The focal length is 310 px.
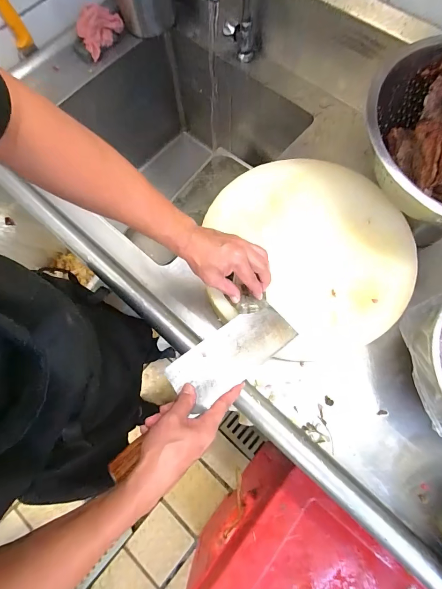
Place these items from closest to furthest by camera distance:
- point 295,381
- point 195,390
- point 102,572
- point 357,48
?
point 195,390
point 295,381
point 357,48
point 102,572

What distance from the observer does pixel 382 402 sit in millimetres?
521

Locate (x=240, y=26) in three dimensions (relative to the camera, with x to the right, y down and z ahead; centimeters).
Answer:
(4.6, -61.6, 70.8)

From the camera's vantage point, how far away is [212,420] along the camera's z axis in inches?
15.15

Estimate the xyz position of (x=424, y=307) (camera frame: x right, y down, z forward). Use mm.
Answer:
(359, 23, 542)

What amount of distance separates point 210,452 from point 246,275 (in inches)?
40.80

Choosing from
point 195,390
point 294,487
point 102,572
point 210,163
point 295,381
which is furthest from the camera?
point 102,572

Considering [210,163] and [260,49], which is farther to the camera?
[210,163]

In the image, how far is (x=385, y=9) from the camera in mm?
549

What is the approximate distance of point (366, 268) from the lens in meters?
0.51

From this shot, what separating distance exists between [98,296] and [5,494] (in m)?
0.40

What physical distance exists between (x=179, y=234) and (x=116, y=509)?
0.33m

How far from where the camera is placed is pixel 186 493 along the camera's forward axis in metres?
1.18

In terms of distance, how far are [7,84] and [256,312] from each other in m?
0.39

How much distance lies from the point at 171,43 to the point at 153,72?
0.09 m

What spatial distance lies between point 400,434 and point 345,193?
1.374 feet

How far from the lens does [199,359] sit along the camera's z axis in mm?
446

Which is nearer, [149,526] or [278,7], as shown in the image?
[278,7]

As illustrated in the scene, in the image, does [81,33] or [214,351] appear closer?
[214,351]

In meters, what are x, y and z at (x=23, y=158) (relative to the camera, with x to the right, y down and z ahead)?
(-0.199, -0.137, 0.310)

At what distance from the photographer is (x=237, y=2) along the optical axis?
676 millimetres

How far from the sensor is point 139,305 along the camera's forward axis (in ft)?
1.85

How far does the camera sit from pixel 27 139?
0.975 feet
